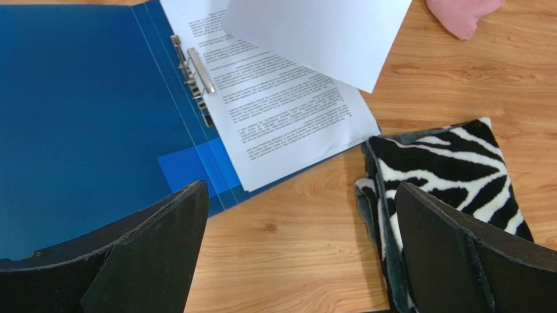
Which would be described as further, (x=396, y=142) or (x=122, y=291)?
(x=396, y=142)

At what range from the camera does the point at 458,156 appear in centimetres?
48.2

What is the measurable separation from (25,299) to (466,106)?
62.3 cm

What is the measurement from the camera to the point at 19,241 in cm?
41.3

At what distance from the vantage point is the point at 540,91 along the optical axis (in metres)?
0.592

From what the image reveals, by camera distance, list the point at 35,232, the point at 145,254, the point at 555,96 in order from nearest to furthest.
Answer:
the point at 145,254 → the point at 35,232 → the point at 555,96

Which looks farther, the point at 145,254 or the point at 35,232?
the point at 35,232

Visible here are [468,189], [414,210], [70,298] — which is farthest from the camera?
[468,189]

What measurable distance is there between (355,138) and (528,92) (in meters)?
0.361

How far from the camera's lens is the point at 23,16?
0.467m

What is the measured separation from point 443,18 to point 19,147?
2.125ft

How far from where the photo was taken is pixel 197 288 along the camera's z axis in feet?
1.420

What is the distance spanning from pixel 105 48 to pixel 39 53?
77 mm

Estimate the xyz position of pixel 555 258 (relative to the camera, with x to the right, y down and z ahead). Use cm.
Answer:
(5.9, 2.2, 6.9)

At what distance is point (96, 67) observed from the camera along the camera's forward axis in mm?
469

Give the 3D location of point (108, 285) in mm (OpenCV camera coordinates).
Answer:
(-36, 28, 77)

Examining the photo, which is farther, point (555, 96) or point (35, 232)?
point (555, 96)

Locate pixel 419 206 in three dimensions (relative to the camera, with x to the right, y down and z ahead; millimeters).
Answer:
(50, 18, 118)

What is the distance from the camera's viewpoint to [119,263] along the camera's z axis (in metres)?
0.081

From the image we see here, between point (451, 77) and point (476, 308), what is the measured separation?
22.49 inches

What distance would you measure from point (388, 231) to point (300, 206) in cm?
12.0

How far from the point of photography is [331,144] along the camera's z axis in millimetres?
498

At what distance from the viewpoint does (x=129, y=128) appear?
1.507 ft
